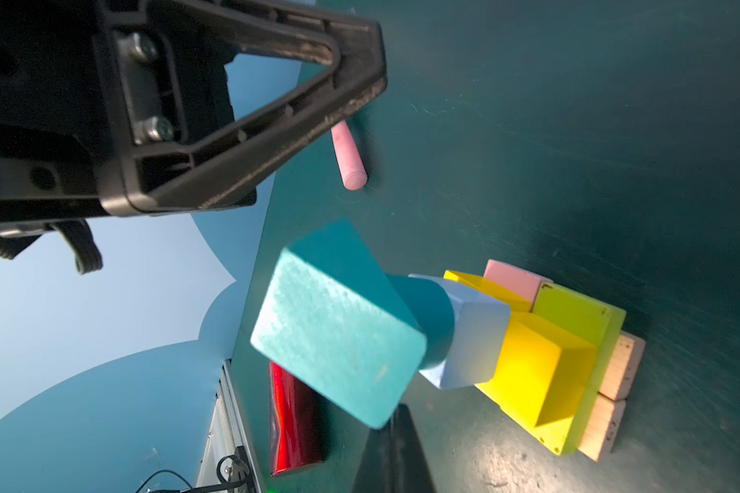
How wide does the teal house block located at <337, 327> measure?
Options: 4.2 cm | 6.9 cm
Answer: 4.2 cm
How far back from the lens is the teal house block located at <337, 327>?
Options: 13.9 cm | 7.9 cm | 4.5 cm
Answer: 7.9 cm
